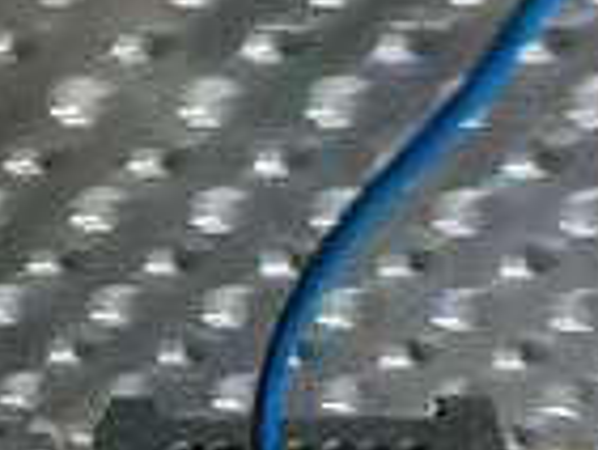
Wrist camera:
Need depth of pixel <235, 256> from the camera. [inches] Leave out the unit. 8
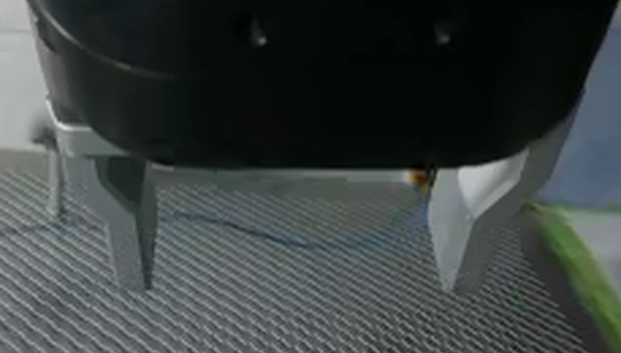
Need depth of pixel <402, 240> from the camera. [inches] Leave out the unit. 37
